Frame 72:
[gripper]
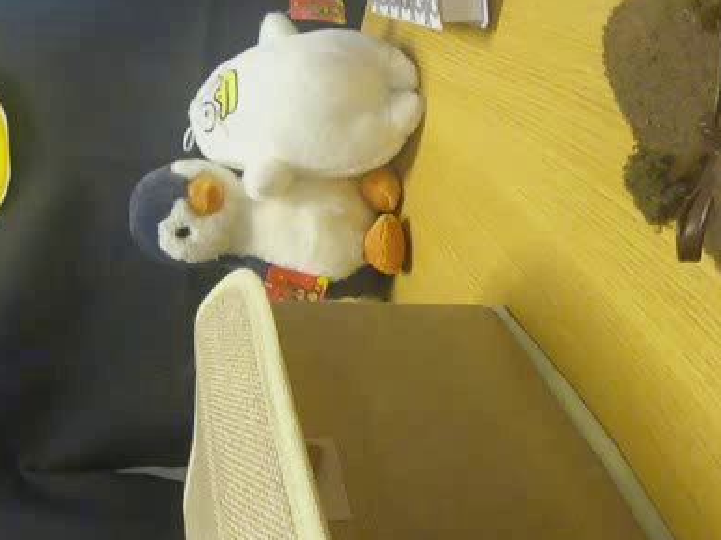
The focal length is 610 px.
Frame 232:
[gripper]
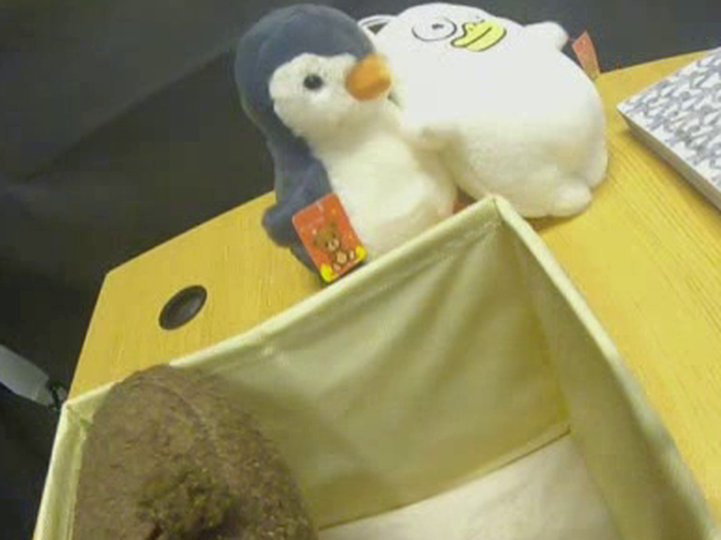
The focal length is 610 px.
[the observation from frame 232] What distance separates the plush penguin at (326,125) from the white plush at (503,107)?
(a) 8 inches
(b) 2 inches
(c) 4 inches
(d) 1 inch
c
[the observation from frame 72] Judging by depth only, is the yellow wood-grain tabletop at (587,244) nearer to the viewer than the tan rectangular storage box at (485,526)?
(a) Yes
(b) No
b
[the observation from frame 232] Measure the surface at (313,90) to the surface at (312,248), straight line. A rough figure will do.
4 inches.
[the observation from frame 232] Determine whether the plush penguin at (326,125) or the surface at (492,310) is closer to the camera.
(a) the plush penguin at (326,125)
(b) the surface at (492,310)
b
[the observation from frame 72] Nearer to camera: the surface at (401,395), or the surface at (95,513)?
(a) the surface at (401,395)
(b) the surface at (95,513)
a
